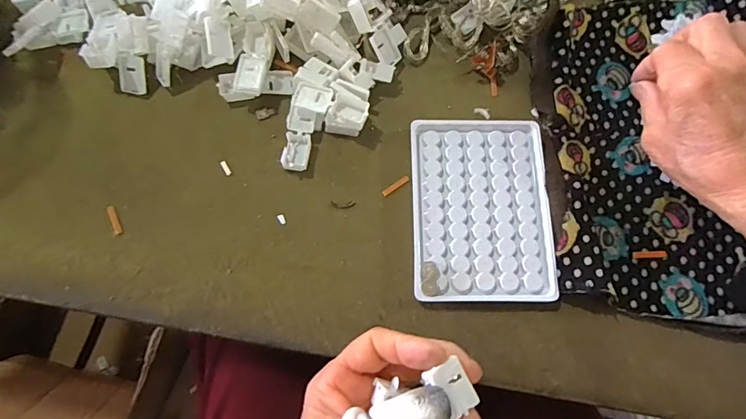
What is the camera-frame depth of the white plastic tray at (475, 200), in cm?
30.5
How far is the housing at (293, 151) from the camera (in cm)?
31.7
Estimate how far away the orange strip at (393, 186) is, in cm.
31.3
